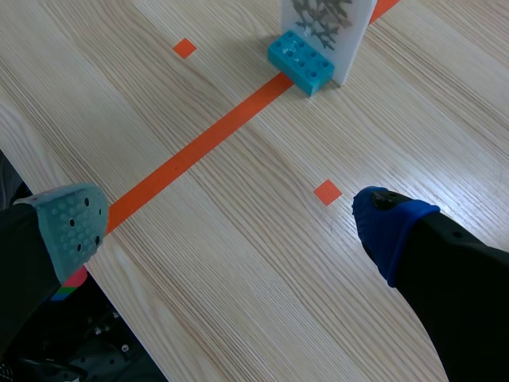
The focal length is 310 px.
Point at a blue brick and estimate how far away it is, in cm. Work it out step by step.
Pixel: (290, 55)
Opposite edges: (275, 40), (324, 83)
Size in the image = √((324 - 275)² + (83 - 40)²) = 65 px
Real size ≈ 6.7 cm
Depth = focal length × real size / size in the image = 310 × 6.7 / 65 = 32.0 cm
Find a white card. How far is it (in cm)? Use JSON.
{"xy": [332, 25], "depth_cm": 26.7}
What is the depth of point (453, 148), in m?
0.309
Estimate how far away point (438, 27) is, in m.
0.348
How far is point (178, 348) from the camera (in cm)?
25.9
